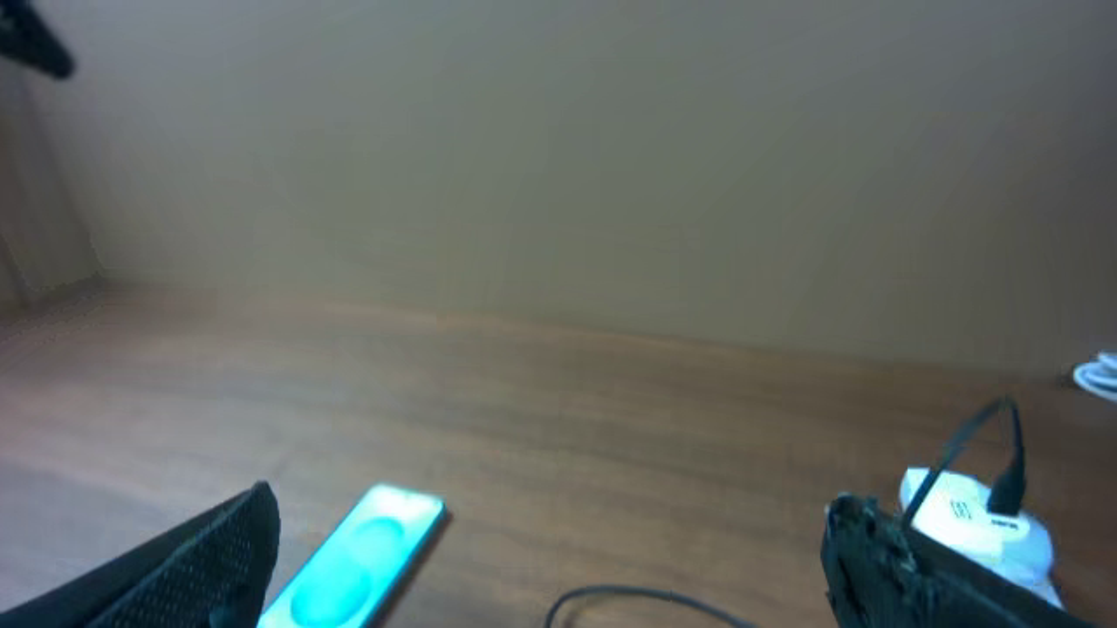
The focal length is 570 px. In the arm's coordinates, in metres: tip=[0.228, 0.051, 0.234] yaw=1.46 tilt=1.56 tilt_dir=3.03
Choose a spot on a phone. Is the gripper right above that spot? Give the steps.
Phone: at (358, 559)
Where the gripper would land: below the image
Gap right in the image ≈ -0.143 m
Gap up in the image ≈ 0.207 m
Image right, in the arm's axes = (cos(yaw), sin(yaw)) = (cos(1.46), sin(1.46)) = (0.111, 0.994)
Image up, in the arm's axes = (-sin(yaw), cos(yaw)) = (-0.994, 0.111)
Move = gap right * image right + gap up * image up = -0.143 * (0.111, 0.994) + 0.207 * (-0.994, 0.111) = (-0.222, -0.119) m
New position = tip + move = (0.228, 0.051) + (-0.222, -0.119) = (0.006, -0.068) m
Distance to move = sqrt((-0.222)^2 + (-0.119)^2) = 0.252 m
Lined up (within 0.02 m)? 0.252 >= 0.02, so no
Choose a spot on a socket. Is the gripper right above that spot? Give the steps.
Socket: at (978, 522)
Where the gripper would land: below the image
Gap right in the image ≈ 0.247 m
Gap up in the image ≈ 0.179 m
Image right, in the arm's axes = (cos(yaw), sin(yaw)) = (cos(1.46), sin(1.46)) = (0.111, 0.994)
Image up, in the arm's axes = (-sin(yaw), cos(yaw)) = (-0.994, 0.111)
Move = gap right * image right + gap up * image up = 0.247 * (0.111, 0.994) + 0.179 * (-0.994, 0.111) = (-0.151, 0.265) m
New position = tip + move = (0.228, 0.051) + (-0.151, 0.265) = (0.077, 0.316) m
Distance to move = sqrt((-0.151)^2 + 0.265^2) = 0.305 m
Lined up (within 0.02 m)? 0.305 >= 0.02, so no
